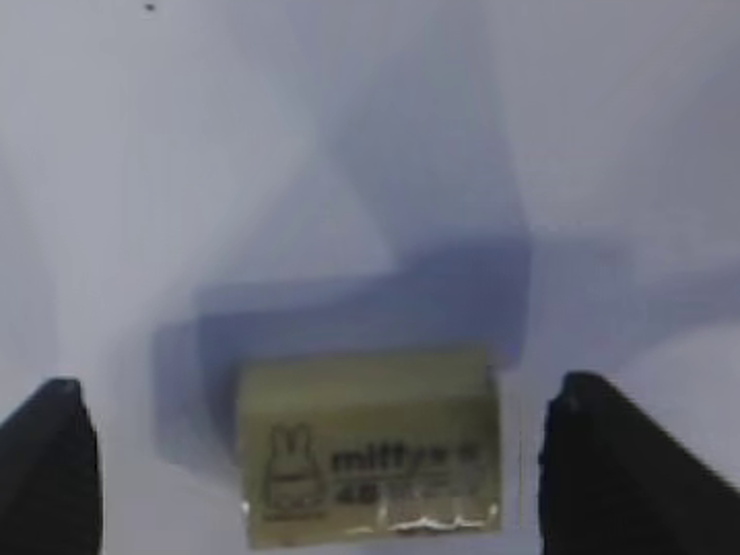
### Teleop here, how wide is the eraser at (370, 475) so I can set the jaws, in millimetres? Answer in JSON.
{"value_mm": 31}

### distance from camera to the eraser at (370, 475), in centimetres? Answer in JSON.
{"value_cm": 12.3}

